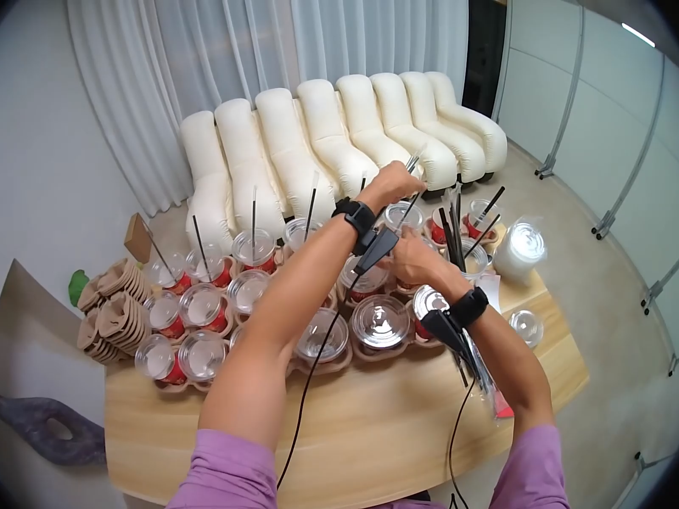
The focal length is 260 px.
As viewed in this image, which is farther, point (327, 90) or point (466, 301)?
point (327, 90)

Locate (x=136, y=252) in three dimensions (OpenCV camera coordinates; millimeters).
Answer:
(-1330, -8, 1337)

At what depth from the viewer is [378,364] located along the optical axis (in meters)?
0.462

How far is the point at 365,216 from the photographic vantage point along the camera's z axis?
1.044 ft

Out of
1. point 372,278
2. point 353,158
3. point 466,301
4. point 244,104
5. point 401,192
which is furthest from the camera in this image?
point 244,104

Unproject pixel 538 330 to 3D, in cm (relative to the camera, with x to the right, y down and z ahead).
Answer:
(45.3, 17.1, 44.6)

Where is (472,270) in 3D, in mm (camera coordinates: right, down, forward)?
(293, 36, 524)

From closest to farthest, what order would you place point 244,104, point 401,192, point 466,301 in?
point 466,301 < point 401,192 < point 244,104

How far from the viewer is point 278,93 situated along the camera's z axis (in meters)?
1.517

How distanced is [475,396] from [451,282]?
11.10 inches

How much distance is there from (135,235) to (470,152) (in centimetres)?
237.1

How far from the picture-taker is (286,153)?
1657mm

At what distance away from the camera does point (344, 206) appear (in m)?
0.316

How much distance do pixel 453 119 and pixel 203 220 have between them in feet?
6.326

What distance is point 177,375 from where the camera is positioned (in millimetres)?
407

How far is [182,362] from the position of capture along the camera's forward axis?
1.234 ft

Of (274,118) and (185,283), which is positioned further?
(274,118)

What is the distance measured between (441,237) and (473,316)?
1.063ft

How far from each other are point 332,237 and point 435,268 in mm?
148

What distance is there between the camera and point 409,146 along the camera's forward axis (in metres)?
1.643

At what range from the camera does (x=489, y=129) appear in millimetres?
1563

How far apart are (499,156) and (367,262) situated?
1.880 metres

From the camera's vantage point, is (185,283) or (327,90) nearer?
(185,283)
